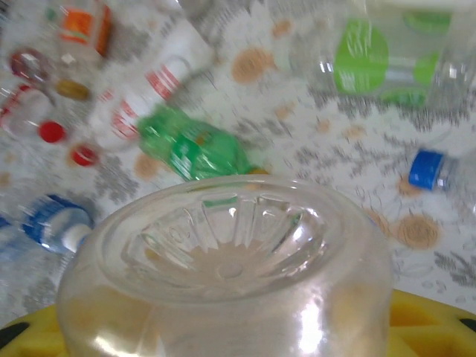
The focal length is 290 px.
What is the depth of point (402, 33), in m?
0.21
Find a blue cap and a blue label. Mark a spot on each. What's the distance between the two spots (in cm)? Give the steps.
Blue cap: at (425, 169), depth ≈ 20.9 cm
Blue label: at (42, 211), depth ≈ 33.5 cm
Offset across the image ≈ 36.9 cm
Depth offset = 33.5 − 20.9 = 12.6 cm
Total distance = √(offset across the image² + depth offset²) = √(36.9² + 12.6²) = 39.0 cm
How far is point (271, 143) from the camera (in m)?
0.30
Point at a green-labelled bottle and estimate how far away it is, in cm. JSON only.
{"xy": [198, 150], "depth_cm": 26.3}
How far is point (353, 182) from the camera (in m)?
0.26
